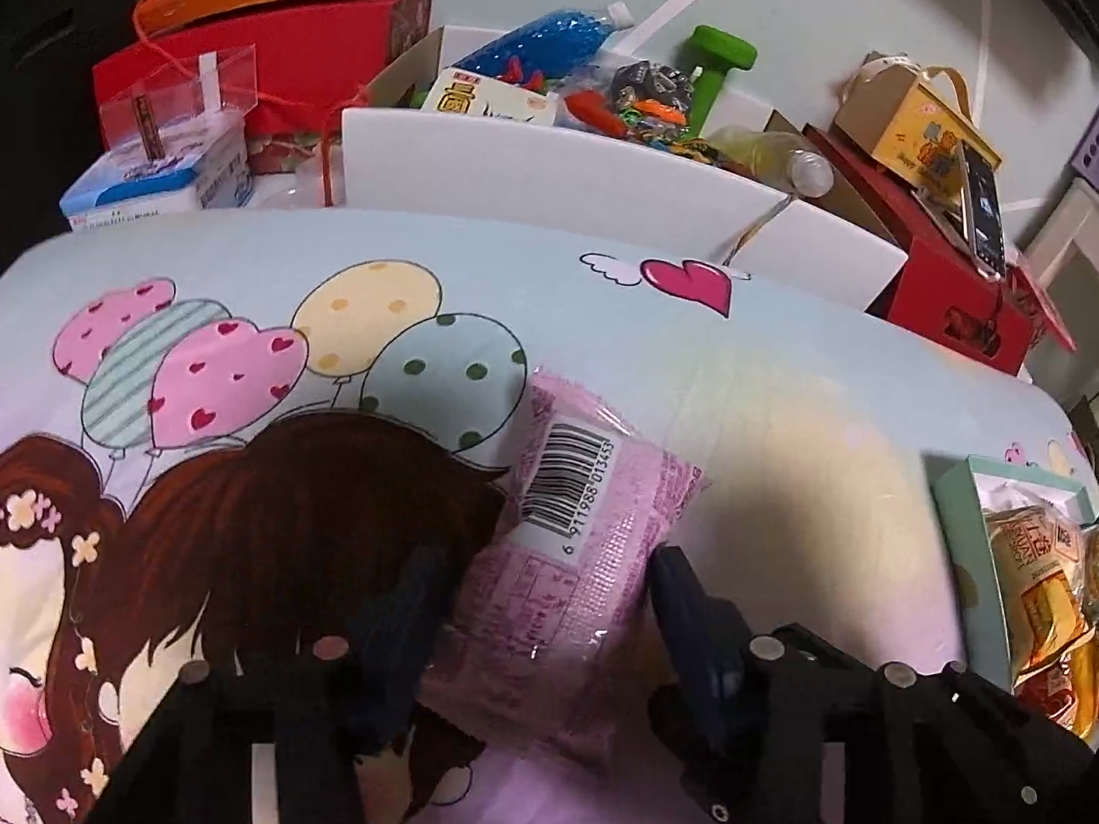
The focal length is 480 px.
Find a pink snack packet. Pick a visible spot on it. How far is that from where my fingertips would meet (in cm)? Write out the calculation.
Where the fingertips would meet: pixel (542, 561), depth ≈ 13.1 cm
Pink snack packet: pixel (585, 524), depth ≈ 11.2 cm
Forward = object depth - fingertip depth = 11.2 - 13.1 = -1.9 cm
Right of the fingertips ≈ 1.0 cm
Down from the fingertips ≈ -1.4 cm
Total distance = √(forward² + right² + down²) = √((-1.9)² + 1.0² + (-1.4)²) = 2.6 cm
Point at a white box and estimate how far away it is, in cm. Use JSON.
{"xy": [546, 159], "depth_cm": 23.6}
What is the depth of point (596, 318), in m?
0.199
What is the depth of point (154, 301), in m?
0.156
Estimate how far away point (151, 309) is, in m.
0.153
